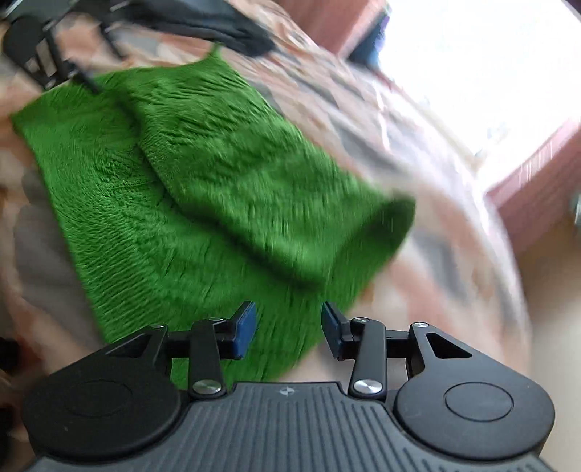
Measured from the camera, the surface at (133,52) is 32.1 centimetres away.
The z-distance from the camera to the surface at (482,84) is 166.0 centimetres.
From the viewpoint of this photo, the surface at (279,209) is 23.1 centimetres away.
